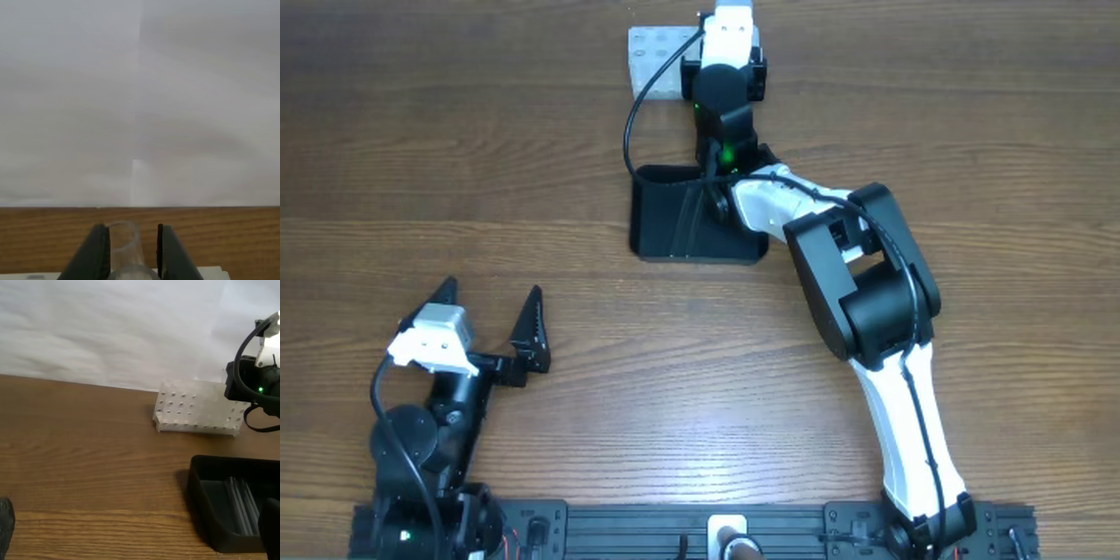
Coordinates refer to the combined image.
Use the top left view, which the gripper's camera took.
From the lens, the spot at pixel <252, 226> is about 29 cm away.
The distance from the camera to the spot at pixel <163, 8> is 22 cm.
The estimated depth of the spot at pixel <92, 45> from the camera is 23 cm.
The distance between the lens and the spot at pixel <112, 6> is 21 cm.
